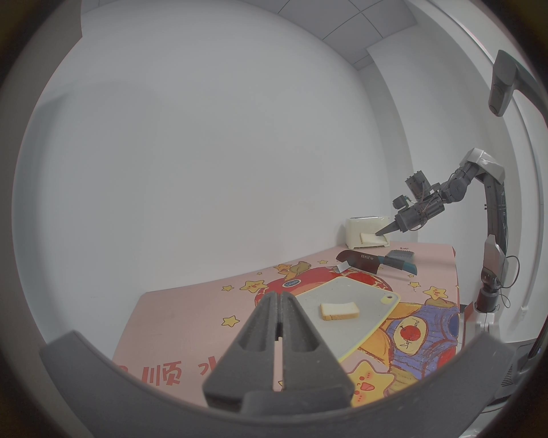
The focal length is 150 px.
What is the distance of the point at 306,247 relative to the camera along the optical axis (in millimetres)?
694

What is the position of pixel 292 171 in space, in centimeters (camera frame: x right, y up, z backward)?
(8.8, 21.1, -66.0)

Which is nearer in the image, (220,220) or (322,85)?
(220,220)

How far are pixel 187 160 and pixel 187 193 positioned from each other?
0.11m

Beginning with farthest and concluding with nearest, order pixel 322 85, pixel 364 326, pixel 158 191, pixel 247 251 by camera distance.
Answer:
pixel 322 85, pixel 247 251, pixel 158 191, pixel 364 326

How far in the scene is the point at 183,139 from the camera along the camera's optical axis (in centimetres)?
42.4

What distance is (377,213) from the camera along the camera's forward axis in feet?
3.73

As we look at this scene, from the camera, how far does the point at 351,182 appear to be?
923 mm

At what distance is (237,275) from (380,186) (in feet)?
4.70

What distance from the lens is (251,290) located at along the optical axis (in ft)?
1.31

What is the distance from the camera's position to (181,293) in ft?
1.21

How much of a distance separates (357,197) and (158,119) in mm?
1156

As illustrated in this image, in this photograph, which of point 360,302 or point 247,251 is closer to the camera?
point 360,302

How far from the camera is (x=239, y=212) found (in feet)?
1.74

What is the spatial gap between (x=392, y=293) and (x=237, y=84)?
3.041 ft

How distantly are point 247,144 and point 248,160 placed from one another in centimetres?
7.1

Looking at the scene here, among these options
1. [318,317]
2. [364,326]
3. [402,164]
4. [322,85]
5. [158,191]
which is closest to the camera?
[364,326]

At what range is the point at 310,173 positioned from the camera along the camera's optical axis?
0.72m

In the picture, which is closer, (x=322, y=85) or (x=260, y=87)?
(x=260, y=87)

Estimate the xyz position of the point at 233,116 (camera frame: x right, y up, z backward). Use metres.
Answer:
(-0.162, 0.403, -0.512)

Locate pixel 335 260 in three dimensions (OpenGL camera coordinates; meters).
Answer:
(0.255, -0.176, -0.572)

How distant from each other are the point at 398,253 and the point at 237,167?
741 millimetres

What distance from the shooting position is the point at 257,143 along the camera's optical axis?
56.9 centimetres
